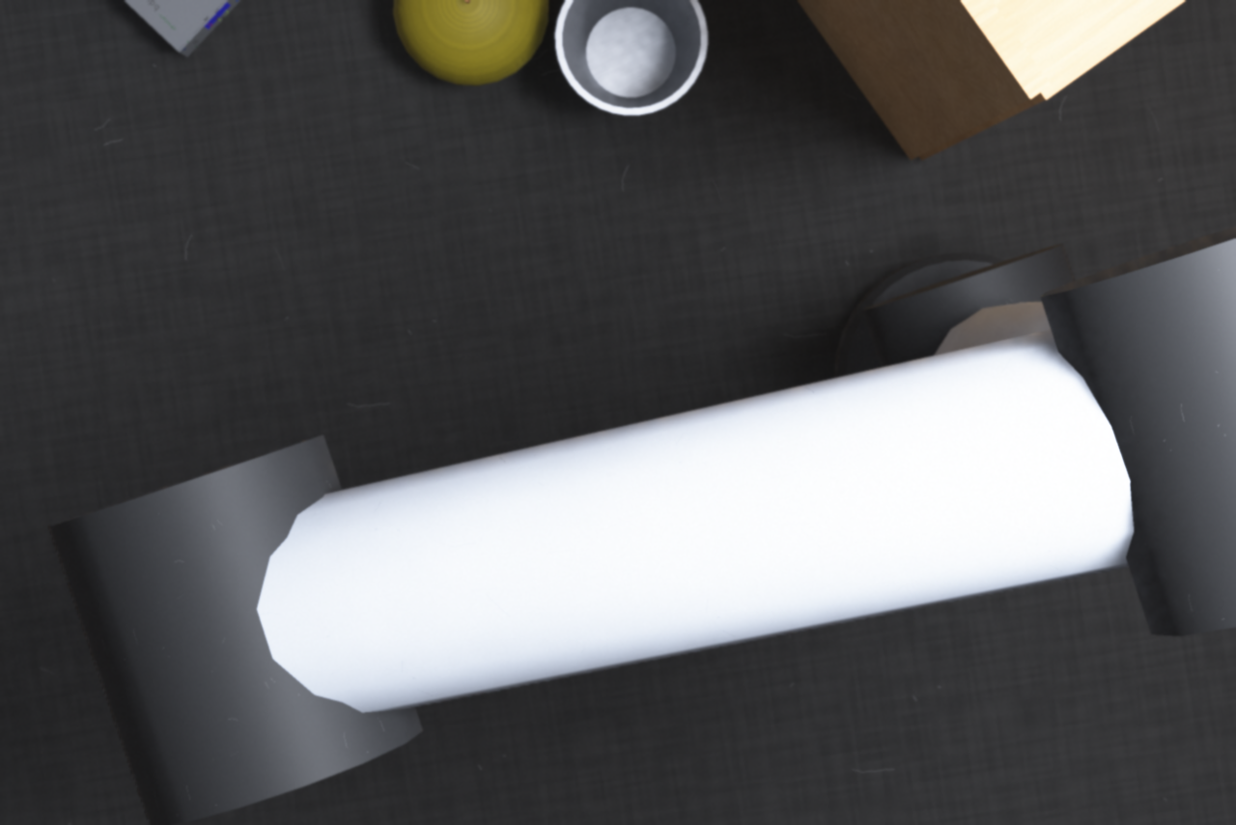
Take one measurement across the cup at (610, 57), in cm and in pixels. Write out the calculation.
True span ≈ 7.2 cm
Opposite edges: (558, 57), (704, 57)
Apparent span = 704 - 558 = 146 px
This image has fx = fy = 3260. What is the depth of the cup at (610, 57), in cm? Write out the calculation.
Depth = focal length * true span / apparent span = 3260 * 7.2 / 146 = 160.8 cm
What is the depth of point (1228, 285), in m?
0.92
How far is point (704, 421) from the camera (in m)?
1.01
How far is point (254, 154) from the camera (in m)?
1.69
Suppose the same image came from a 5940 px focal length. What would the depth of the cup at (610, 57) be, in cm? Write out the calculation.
Depth = focal length * true span / apparent span = 5940 * 7.2 / 146 = 292.9 cm
